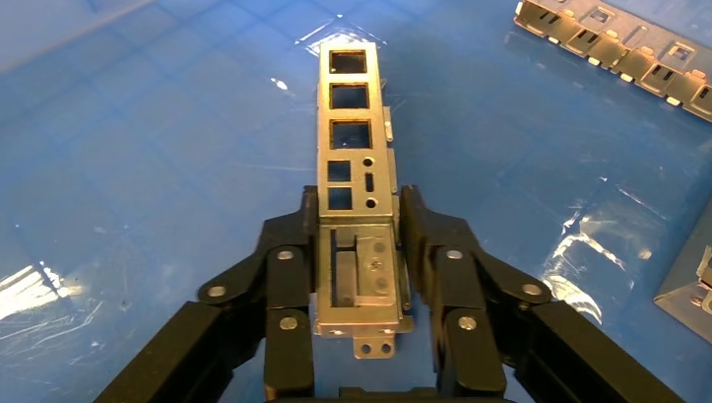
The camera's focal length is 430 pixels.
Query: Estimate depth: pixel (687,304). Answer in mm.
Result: The camera sees pixel (687,304) at a depth of 156 mm.
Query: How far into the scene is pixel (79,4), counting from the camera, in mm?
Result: From where the picture was taken, pixel (79,4) is about 219 mm away.
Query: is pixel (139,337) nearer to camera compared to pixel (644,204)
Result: yes
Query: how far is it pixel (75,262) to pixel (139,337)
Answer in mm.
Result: Straight-line distance, pixel (75,262) to pixel (139,337): 44 mm.
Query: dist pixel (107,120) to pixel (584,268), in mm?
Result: A string stretched from pixel (107,120) to pixel (584,268) would measure 221 mm.
